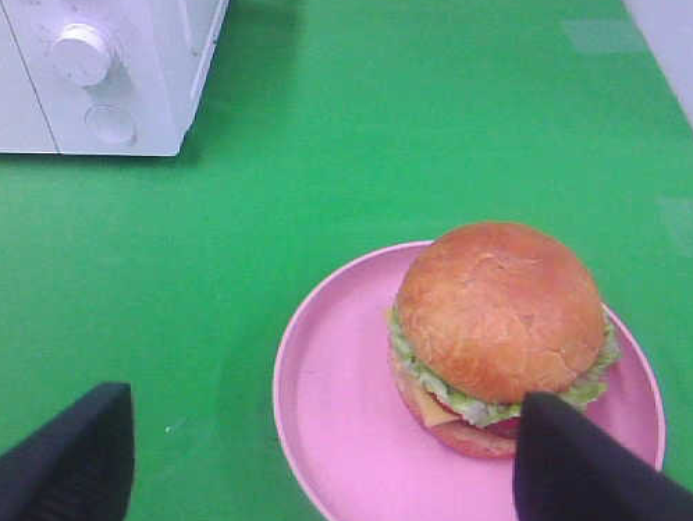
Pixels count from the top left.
please estimate depth for the point at <295, 102>
(Unit: cm) Digits only. 58
the depth at the point at <312, 364>? (Unit: cm) Digits only. 38
Okay, the point at <304, 158> versus the point at <628, 265>: which one's closer to the camera? point at <628, 265>
the depth at the point at <301, 10>? (Unit: cm) Digits only. 68
Depth of the point at <86, 418> from the viewer? (Unit: cm) Digits only. 10
How far is the point at <301, 10> away from the point at <304, 158>? (Unit: cm) Digits only. 22
